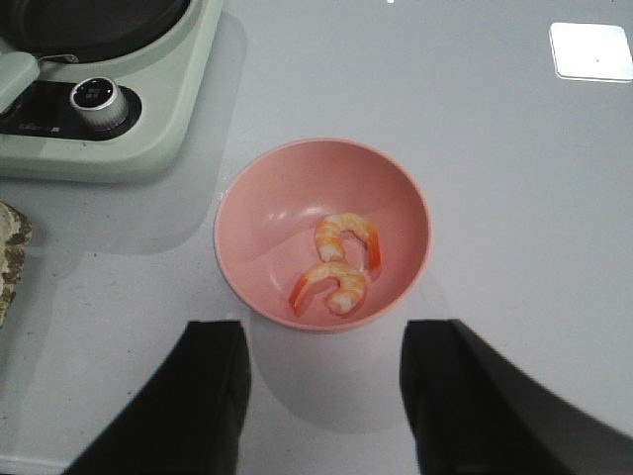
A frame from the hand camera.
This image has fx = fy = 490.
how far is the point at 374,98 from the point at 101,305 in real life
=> I'd say 277 millimeters.
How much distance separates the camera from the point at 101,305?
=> The depth is 344 millimeters.
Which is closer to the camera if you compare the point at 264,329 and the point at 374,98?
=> I'd say the point at 264,329.
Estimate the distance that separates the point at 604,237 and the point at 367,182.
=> About 179 millimeters, straight-line.
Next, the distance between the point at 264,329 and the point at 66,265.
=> About 155 millimeters, straight-line.
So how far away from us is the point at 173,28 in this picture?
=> It's roughly 385 millimeters from the lens.
